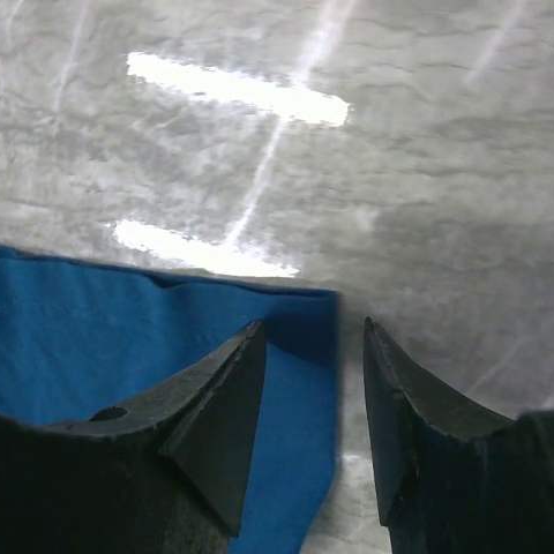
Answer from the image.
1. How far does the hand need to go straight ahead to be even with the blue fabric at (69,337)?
~1.7 centimetres.
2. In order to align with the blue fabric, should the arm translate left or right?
Left.
